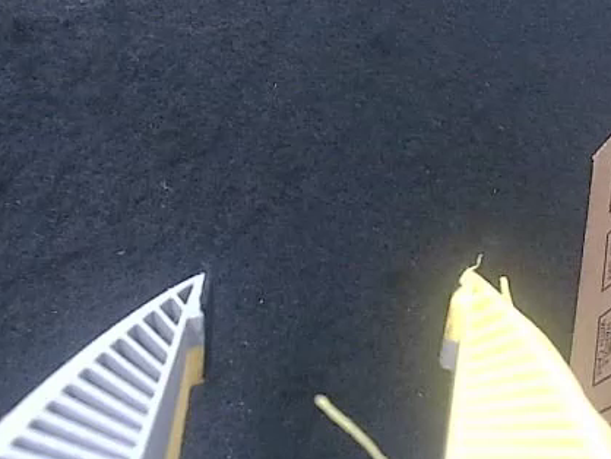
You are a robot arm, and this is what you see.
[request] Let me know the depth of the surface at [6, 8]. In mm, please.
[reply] 224 millimeters
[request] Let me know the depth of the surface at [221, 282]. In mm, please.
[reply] 193 millimeters
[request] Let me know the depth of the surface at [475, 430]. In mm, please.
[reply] 95 millimeters
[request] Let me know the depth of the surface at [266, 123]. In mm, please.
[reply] 226 millimeters
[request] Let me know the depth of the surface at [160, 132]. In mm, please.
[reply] 214 millimeters
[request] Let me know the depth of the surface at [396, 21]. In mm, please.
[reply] 268 millimeters
